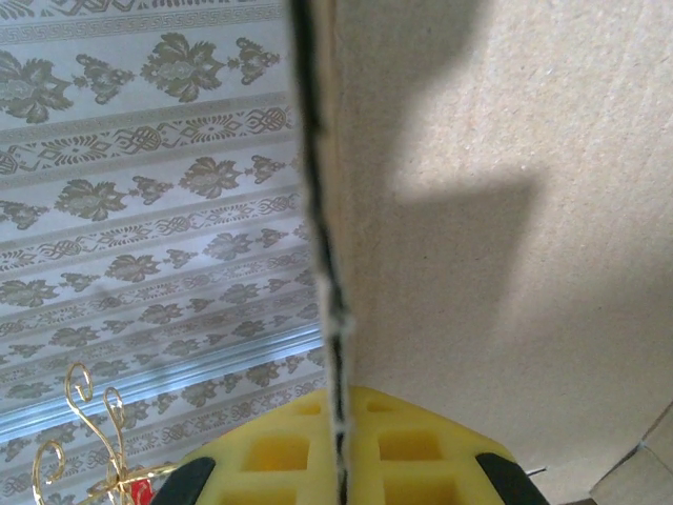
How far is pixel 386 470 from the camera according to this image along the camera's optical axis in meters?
0.061

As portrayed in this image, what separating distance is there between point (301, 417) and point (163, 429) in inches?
34.15

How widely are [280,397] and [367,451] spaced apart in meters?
0.846

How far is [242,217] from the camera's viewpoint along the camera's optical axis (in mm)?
569

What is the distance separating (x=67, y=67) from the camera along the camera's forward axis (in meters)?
0.345

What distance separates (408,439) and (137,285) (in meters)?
0.626

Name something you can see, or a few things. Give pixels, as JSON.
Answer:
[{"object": "box", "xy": [473, 210]}]

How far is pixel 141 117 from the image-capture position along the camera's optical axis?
40.4cm

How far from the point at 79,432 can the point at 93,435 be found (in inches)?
1.06

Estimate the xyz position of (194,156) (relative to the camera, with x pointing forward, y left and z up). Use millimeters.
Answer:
(461, 164, 108)

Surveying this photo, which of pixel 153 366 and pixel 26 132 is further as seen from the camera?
pixel 153 366

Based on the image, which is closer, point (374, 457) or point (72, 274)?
point (374, 457)

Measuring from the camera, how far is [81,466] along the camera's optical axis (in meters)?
0.760

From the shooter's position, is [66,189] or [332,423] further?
[66,189]

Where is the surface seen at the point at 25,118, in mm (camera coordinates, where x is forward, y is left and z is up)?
(367, 284, 121)

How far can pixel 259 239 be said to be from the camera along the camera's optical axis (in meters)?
0.621

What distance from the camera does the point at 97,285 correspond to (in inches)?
22.86

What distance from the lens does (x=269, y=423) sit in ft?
0.241
